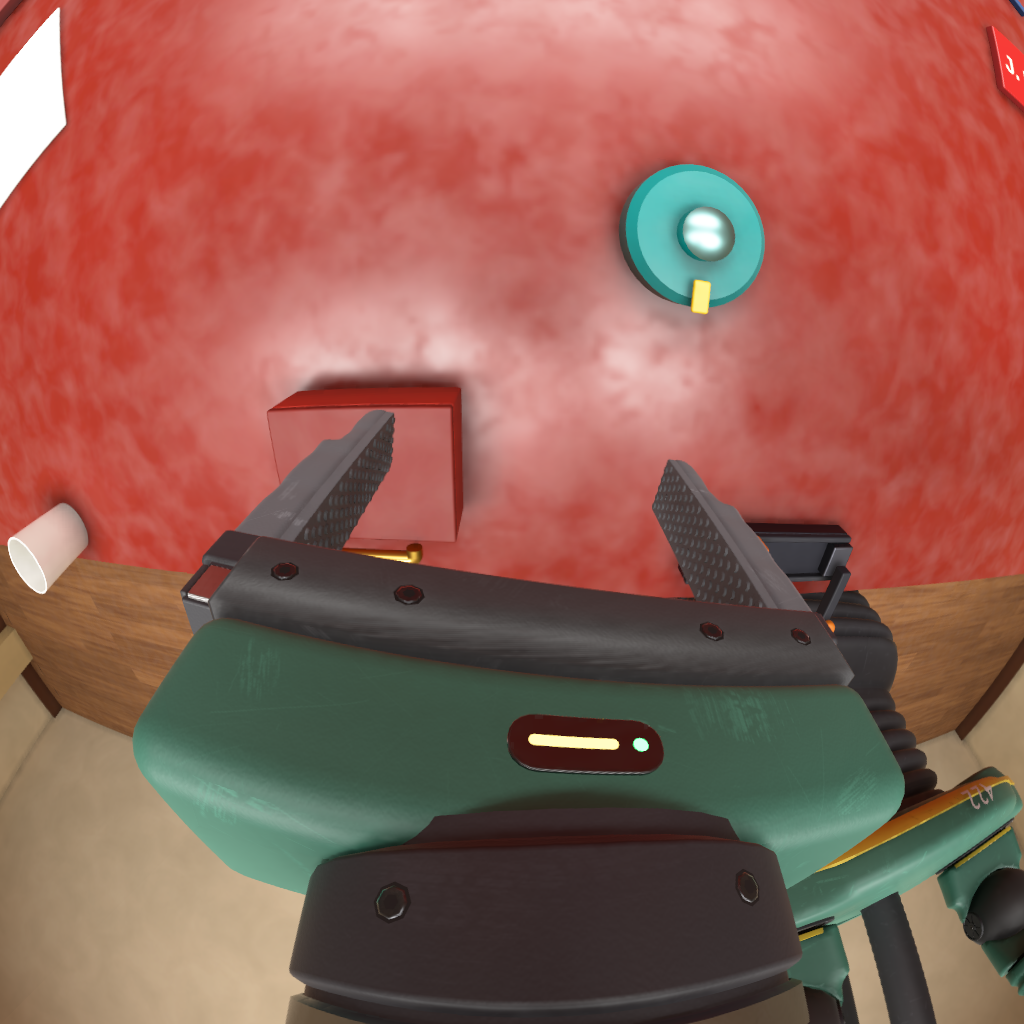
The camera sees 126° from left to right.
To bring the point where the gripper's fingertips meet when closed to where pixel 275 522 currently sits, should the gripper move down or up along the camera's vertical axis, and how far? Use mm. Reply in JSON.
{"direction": "down", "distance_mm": 23}

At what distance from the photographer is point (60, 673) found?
6.226ft

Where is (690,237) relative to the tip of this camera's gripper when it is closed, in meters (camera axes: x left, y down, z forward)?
(-0.101, -0.145, 0.048)

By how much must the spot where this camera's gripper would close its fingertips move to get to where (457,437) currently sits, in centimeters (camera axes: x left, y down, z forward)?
(4.4, -3.1, 12.9)

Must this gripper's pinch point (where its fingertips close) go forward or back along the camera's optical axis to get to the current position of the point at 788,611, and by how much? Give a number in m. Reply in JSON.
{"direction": "back", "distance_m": 0.104}

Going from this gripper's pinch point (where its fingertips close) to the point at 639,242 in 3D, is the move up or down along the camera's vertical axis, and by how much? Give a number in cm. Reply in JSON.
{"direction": "up", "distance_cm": 14.7}

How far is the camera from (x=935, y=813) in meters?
0.219

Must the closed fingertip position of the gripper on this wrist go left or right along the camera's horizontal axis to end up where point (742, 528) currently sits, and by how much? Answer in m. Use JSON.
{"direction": "right", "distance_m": 0.066}

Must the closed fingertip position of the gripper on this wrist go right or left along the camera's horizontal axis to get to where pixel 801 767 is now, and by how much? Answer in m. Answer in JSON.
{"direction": "right", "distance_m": 0.032}

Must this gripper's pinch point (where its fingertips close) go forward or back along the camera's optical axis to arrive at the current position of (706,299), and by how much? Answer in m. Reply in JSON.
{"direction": "forward", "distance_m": 0.072}

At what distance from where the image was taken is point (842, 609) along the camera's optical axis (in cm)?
50.8

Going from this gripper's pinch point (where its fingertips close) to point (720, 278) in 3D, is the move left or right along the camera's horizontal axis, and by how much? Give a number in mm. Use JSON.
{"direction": "right", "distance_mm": 129}

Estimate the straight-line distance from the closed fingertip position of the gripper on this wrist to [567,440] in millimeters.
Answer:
167

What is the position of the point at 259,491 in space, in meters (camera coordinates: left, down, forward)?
(0.223, -0.018, 0.368)

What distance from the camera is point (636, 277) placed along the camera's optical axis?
281 millimetres

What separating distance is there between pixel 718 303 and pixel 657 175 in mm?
94

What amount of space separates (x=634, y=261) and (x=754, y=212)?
0.093 metres

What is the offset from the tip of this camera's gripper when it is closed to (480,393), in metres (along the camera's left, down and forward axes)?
(0.030, -0.065, 0.143)

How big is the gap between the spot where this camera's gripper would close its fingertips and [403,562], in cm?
11.5

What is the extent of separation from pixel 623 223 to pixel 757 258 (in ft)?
0.306
